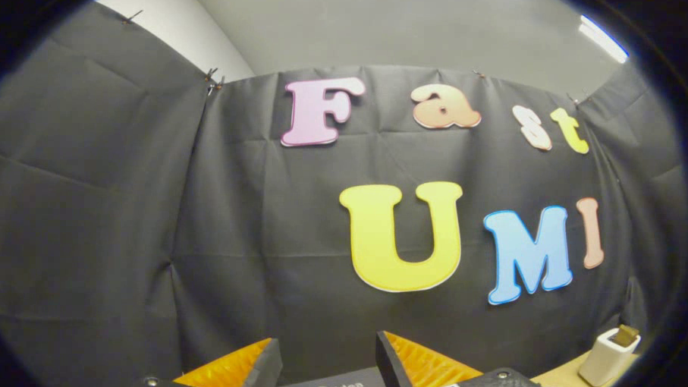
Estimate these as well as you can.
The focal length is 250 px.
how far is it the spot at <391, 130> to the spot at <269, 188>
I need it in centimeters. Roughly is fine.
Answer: About 46 centimetres
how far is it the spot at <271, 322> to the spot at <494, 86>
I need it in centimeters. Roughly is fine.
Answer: About 138 centimetres
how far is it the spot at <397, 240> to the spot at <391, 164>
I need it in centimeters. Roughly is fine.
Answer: About 26 centimetres
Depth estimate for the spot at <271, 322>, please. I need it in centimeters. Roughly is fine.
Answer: About 54 centimetres
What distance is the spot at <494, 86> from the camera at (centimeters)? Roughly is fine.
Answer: About 89 centimetres
